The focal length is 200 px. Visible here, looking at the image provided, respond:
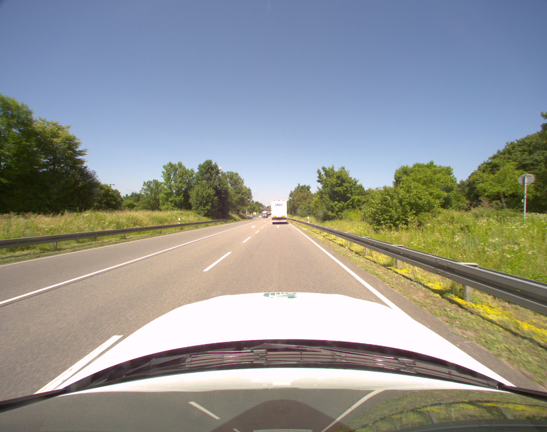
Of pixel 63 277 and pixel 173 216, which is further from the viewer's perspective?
pixel 173 216

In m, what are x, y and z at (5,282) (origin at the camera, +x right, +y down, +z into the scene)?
(-6.52, 1.60, 4.91)

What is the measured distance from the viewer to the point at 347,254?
7384 mm

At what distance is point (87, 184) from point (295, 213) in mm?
61836

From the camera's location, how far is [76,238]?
9.96 meters

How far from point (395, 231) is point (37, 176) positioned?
32156 millimetres

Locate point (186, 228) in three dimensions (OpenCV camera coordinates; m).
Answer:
(-10.47, 1.52, 23.70)

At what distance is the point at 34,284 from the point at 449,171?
4332 cm

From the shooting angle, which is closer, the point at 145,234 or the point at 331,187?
the point at 145,234

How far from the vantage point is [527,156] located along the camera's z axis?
37.1 m

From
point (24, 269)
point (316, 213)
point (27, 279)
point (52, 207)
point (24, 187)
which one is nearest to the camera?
point (27, 279)

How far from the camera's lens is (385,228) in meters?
10.9

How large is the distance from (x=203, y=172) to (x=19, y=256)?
38844 millimetres

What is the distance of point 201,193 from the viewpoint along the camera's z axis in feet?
127

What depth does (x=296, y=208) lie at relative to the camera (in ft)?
235

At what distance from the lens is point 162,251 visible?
893 cm

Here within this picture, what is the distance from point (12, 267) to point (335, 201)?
25223 millimetres

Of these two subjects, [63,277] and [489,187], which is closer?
[63,277]

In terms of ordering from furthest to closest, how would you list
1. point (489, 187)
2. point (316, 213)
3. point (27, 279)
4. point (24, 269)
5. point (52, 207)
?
1. point (316, 213)
2. point (52, 207)
3. point (489, 187)
4. point (24, 269)
5. point (27, 279)

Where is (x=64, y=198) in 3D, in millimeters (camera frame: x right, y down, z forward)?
(-23930, -1844, 23031)

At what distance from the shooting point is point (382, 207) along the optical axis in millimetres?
11849

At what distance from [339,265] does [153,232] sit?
18.5m

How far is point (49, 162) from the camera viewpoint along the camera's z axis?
2363 centimetres
